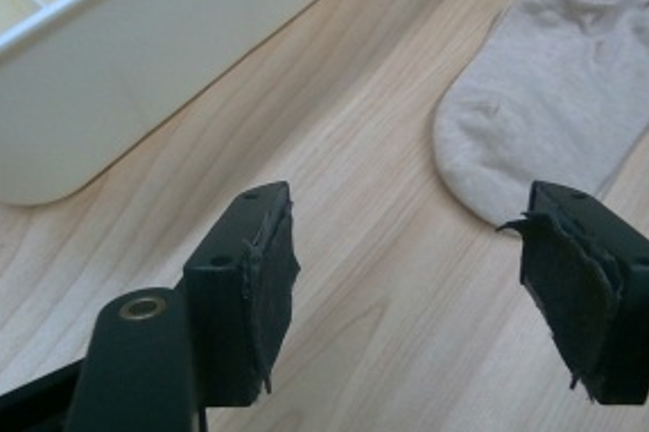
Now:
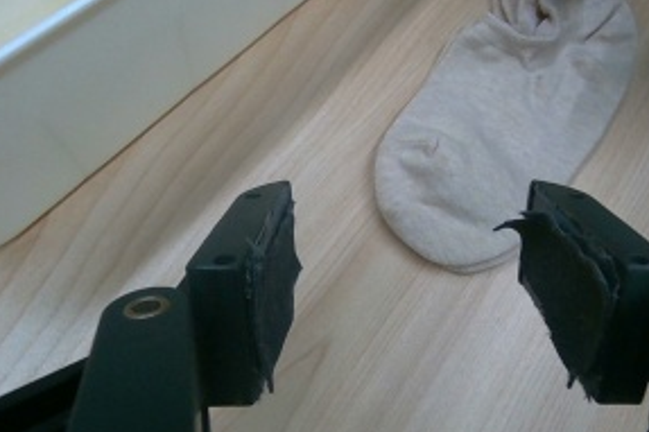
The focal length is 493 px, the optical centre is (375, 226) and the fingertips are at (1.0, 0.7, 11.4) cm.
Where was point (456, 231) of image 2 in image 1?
[516, 194]
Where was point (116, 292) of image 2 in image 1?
[176, 246]
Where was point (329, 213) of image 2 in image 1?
[386, 175]
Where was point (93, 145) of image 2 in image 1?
[157, 99]
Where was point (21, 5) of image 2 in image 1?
out of view
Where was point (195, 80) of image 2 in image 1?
[253, 40]
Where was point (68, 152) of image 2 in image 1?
[133, 105]
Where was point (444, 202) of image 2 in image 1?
[505, 164]
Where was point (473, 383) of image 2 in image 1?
[535, 347]
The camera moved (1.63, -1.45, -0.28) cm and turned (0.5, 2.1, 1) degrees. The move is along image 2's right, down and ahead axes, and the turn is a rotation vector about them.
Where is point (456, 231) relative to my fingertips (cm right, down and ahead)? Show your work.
Same point in image 1: (516, 194)
Lens distortion: small
Without the rotation = (516, 194) rotated by (-0.5, -2.1, -1) degrees = (496, 196)
Shift in x = 496 - 456 = 40 px
Pixels from centre = 496 - 375 = 121 px
Depth = (focal length * move right - pixels from centre * move ahead) / shift = (493 * 1.63 - 121 * (-0.28)) / 40 = (803.59 - (-33.88)) / 40 = 837.47 / 40 = 20.9 cm
Right of the camera = (x - centre x) * depth / focal length = (456 - 375) * 20.9 / 493 = 3.4 cm
Down from the camera = (y - centre y) * depth / focal length = (231 - 226) * 20.9 / 493 = 0.2 cm
Offset = (right, down, depth) - fingertips = (3.4, 0.2, 20.9) - (1.0, 0.7, 11.4) = (2.4, -0.5, 9.5) cm
Would the fingertips close on that exact spot? no
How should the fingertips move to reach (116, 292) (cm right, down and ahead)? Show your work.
Same point in image 1: (176, 246)
Lens distortion: small
Without the rotation = (176, 246) rotated by (-0.5, -2.1, -1) degrees = (155, 254)
Shift in x = 155 - 116 = 39 px
Pixels from centre = 155 - 375 = -220 px
Depth = (focal length * move right - pixels from centre * move ahead) / shift = (493 * 1.63 - (-220) * (-0.28)) / 39 = (803.59 - 61.6) / 39 = 741.99 / 39 = 19.0 cm
Right of the camera = (x - centre x) * depth / focal length = (116 - 375) * 19.0 / 493 = -10.0 cm
Down from the camera = (y - centre y) * depth / focal length = (292 - 226) * 19.0 / 493 = 2.5 cm
Offset = (right, down, depth) - fingertips = (-10.0, 2.5, 19.0) - (1.0, 0.7, 11.4) = (-11.0, 1.8, 7.6) cm
Would the fingertips close on that exact spot? no
